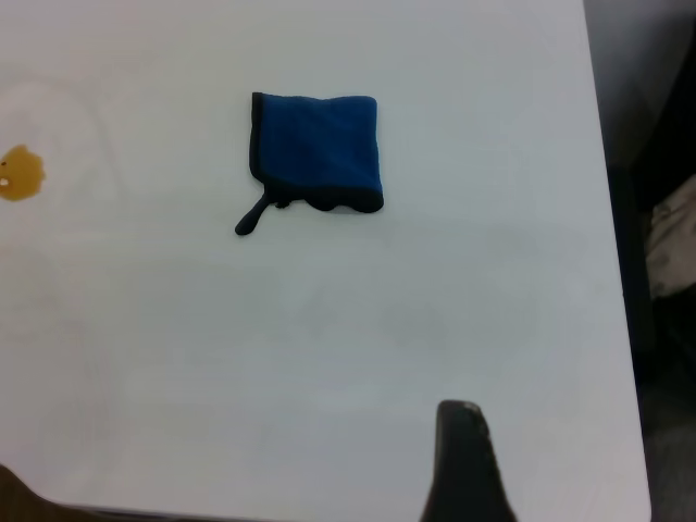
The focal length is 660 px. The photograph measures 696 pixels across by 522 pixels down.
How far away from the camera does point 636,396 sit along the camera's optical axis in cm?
49.8

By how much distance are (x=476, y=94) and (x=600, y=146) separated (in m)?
0.121

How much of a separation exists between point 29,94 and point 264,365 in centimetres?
33.6

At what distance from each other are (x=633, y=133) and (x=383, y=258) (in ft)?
2.149

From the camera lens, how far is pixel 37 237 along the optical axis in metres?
0.536

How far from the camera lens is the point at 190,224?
1.792 ft

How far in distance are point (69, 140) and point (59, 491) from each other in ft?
0.962

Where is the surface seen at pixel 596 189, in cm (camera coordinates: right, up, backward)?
(22.0, 6.7, -57.7)

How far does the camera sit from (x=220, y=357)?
499 millimetres

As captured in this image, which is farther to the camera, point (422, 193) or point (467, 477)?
point (422, 193)

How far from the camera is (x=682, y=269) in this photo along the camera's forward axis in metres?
0.797

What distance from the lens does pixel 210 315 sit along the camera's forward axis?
0.512 metres

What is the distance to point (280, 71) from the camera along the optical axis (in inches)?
24.52

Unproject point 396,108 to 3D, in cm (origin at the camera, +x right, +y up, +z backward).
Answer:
(5.0, 14.6, -60.8)

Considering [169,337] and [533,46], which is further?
[533,46]

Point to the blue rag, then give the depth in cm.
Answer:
(318, 150), 57.2 cm

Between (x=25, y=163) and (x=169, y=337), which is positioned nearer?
(x=169, y=337)

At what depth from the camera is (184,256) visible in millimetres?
534
